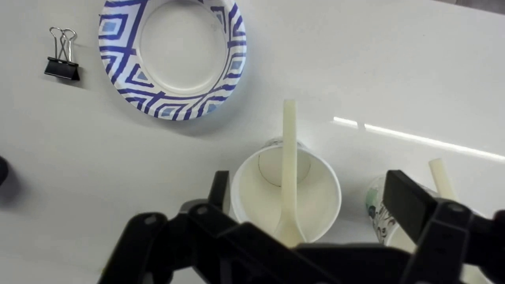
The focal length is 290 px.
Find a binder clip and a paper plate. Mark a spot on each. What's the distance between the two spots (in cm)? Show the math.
Binder clip: pixel (62, 69), depth ≈ 32.7 cm
Paper plate: pixel (232, 59), depth ≈ 28.5 cm
Difference in the image plane ≈ 19.6 cm
Depth difference = 32.7 - 28.5 = 4.2 cm
Straight-line distance = √(difference in the image plane² + depth difference²) = √(19.6² + 4.2²) = 20.0 cm
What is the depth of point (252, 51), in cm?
31.7
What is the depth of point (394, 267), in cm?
8.6
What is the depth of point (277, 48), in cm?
31.4
